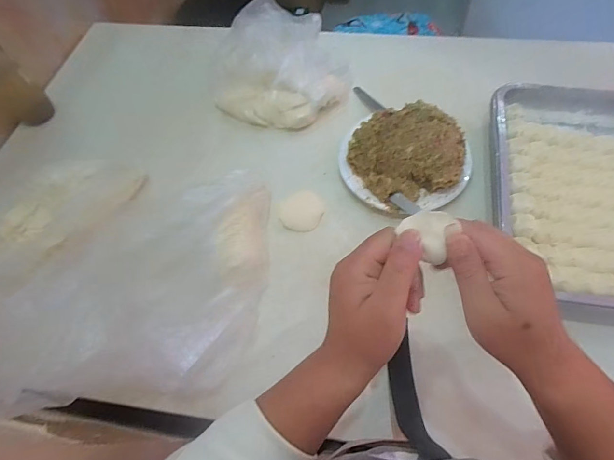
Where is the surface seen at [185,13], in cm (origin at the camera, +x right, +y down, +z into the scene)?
(-39.7, -71.8, 125.3)

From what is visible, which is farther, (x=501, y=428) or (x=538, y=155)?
(x=538, y=155)

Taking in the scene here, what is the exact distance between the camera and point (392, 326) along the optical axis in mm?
229

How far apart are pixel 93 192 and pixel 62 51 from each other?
1.657ft

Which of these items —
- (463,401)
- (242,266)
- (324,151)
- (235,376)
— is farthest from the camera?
(324,151)

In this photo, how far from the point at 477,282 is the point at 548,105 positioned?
537 millimetres

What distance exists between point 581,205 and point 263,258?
1.568ft

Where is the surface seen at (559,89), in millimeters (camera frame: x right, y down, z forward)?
(425, -236, 582)

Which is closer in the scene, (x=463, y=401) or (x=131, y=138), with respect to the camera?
(x=463, y=401)

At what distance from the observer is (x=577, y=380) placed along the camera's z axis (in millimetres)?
217

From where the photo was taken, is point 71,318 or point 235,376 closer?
point 71,318

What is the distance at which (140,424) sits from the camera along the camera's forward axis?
1.970 ft

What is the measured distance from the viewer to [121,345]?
43.3 centimetres

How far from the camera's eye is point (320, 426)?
257 mm

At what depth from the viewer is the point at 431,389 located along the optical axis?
449 millimetres

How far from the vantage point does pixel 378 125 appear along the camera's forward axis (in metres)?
0.59

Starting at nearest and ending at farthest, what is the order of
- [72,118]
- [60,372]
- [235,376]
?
[60,372] → [235,376] → [72,118]

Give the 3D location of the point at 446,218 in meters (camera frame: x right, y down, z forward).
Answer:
(0.095, -0.008, 0.242)

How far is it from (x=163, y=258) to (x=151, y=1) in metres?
0.97

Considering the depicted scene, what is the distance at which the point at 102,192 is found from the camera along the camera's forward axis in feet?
2.08

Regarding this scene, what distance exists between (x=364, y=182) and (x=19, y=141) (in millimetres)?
663

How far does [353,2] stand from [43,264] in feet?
6.65

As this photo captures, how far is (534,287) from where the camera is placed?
0.22 m
